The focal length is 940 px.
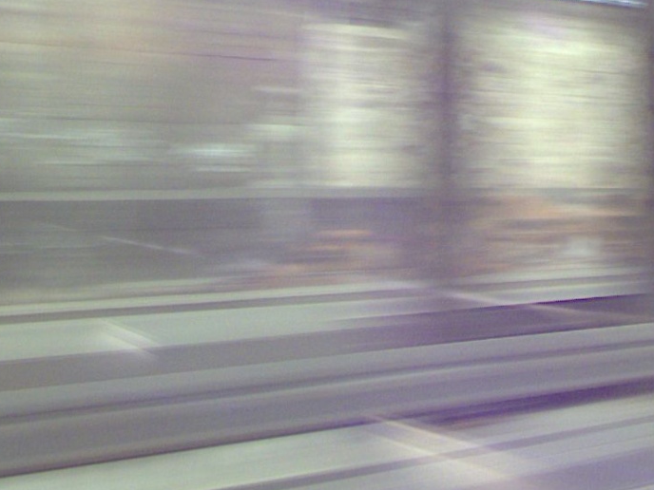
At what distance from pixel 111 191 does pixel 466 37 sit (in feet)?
20.4

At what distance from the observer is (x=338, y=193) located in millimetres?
11758

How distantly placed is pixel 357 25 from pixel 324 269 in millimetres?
3027

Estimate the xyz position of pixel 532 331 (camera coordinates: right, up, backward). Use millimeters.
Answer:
(1400, -564, -6388)

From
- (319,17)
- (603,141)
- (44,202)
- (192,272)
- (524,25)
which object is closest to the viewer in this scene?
(44,202)

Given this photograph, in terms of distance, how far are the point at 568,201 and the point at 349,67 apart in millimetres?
4008

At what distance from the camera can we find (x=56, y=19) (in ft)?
33.0

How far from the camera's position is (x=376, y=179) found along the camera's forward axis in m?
12.2

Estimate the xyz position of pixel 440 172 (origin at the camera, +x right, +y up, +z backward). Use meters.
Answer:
(0.61, 0.38, -5.03)

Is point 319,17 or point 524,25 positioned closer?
point 319,17

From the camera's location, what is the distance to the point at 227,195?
36.2 ft

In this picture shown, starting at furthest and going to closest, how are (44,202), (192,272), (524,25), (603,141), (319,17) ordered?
(603,141) > (524,25) > (319,17) > (192,272) > (44,202)

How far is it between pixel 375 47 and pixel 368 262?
8.80ft

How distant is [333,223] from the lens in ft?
38.5

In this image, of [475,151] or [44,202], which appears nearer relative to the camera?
[475,151]

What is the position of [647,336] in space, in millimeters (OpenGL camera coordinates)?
(1811, -497, -5270)

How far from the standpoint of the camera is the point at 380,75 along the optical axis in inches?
475

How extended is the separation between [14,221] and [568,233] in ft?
25.2

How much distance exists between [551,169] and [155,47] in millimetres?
6128

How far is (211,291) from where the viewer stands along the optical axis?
10.9 meters

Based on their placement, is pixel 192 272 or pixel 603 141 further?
pixel 603 141

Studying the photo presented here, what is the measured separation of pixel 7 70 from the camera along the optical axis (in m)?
9.87

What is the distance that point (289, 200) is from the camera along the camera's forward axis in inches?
450
